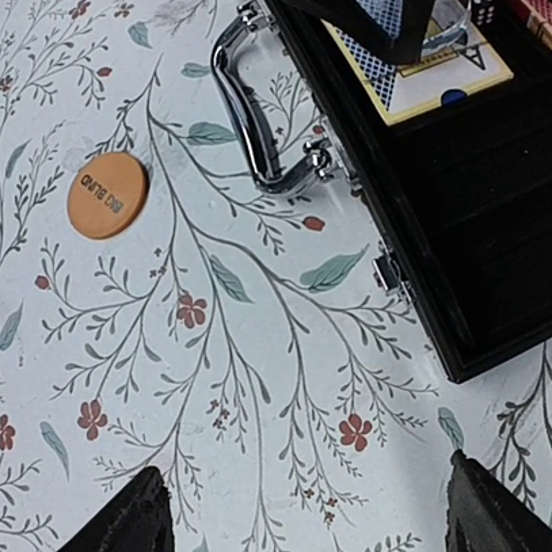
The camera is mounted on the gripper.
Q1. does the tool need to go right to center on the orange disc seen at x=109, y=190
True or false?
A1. false

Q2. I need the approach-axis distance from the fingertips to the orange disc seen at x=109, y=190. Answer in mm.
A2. approximately 153 mm

